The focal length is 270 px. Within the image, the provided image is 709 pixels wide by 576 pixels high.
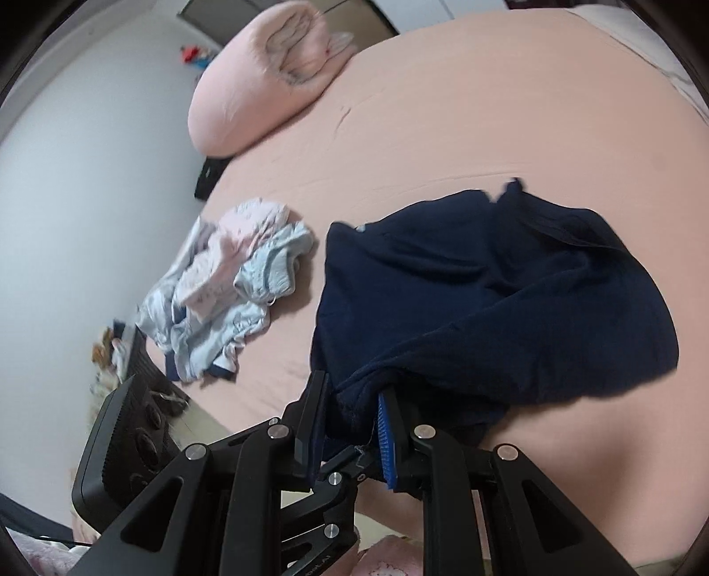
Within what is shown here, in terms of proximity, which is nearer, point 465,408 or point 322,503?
point 322,503

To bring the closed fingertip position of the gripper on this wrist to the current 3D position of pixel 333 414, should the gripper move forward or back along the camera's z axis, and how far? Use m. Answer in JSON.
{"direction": "back", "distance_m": 0.023}

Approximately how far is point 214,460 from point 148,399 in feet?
0.327

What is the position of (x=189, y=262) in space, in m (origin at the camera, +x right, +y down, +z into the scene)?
(-0.362, -0.103, 0.522)

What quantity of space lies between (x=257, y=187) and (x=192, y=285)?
0.396 m

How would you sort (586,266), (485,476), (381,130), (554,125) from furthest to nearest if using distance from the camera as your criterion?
1. (381,130)
2. (554,125)
3. (586,266)
4. (485,476)

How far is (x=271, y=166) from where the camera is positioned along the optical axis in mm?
636

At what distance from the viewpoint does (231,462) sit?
0.210ft

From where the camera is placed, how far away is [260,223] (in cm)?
41.5

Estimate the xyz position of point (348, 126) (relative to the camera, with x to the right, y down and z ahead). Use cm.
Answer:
(-1.2, -38.1, 48.2)

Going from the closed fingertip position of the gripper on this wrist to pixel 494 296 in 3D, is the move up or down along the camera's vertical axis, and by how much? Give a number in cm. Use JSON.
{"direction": "up", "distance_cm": 4.7}

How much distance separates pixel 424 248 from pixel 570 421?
7.39 inches

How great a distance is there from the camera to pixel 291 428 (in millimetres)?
76

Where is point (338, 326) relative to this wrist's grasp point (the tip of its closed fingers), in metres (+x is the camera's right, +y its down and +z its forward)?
(-0.017, -0.020, 0.140)

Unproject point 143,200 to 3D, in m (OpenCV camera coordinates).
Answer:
(-1.588, -0.824, 1.499)

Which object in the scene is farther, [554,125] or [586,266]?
[554,125]

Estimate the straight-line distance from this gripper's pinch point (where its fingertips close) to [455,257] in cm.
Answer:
14.5

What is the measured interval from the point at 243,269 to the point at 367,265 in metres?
0.167

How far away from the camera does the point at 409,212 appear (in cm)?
25.6

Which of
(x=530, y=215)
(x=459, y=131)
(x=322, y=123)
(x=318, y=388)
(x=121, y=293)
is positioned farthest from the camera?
(x=121, y=293)

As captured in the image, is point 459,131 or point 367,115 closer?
point 459,131

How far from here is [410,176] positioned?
31.9 centimetres

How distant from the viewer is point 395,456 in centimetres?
7.1

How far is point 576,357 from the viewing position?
13.2 centimetres

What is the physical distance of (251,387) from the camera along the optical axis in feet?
1.124

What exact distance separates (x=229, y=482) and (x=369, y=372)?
6.9cm

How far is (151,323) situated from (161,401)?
50.93 inches
